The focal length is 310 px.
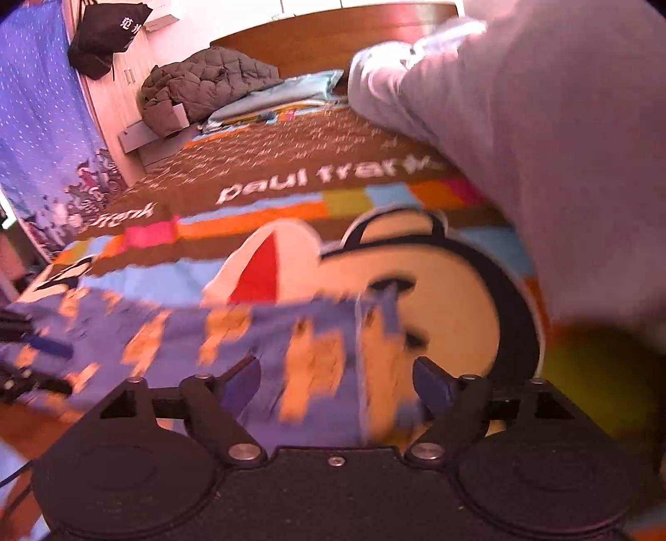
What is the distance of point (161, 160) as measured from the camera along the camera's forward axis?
1.378 meters

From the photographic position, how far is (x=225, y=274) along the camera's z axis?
354 mm

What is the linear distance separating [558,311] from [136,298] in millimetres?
438

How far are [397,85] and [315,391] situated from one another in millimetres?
755

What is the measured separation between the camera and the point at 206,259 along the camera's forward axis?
1.274 feet

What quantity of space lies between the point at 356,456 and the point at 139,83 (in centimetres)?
218.9

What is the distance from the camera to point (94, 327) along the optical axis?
0.287 metres

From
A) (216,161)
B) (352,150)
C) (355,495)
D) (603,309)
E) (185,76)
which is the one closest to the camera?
(355,495)

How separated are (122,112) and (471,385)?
195.9 cm

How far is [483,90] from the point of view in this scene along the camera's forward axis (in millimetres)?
205

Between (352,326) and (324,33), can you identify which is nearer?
(352,326)

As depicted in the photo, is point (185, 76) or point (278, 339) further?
point (185, 76)

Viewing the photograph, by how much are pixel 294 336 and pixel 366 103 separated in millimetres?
825

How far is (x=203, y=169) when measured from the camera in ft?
2.501

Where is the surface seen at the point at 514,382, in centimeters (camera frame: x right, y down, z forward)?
(12.6, 6.8, 18.8)

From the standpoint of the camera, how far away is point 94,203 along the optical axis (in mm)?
981

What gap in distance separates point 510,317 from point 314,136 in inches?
29.45

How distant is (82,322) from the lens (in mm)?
300

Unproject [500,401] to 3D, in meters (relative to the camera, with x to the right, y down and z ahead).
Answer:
(0.045, 0.032, 0.074)

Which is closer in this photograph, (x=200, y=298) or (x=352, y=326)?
(x=352, y=326)

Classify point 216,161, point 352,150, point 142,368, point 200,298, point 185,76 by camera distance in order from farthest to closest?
point 185,76
point 216,161
point 352,150
point 200,298
point 142,368

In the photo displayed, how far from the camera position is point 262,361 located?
0.788 feet

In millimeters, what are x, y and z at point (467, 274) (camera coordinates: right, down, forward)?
(125, -12, 283)
